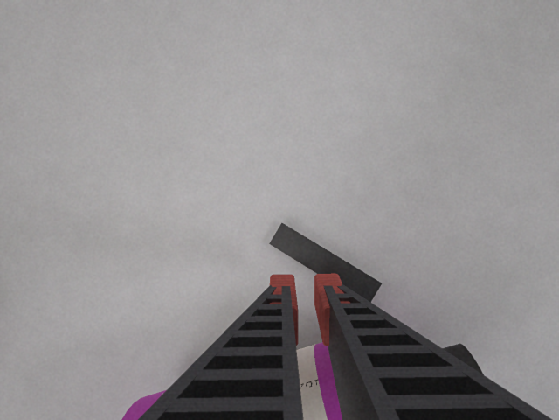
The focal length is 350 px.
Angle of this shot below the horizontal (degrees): 81
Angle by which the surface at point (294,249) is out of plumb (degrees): 90
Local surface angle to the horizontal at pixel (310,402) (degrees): 39
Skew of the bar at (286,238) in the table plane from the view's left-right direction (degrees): 31
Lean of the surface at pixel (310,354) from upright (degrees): 10
